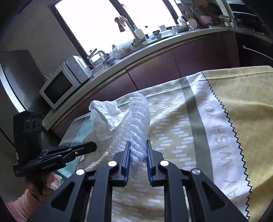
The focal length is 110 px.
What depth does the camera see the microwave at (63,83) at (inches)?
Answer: 25.7 inches.
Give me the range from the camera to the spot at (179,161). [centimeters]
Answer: 13.2 centimeters.
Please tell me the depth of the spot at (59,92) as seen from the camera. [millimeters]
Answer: 681 millimeters.
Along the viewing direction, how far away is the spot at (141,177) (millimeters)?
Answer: 143 millimeters.
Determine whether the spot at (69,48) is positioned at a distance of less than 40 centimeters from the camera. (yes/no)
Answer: No.
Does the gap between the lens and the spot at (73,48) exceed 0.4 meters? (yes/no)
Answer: Yes.
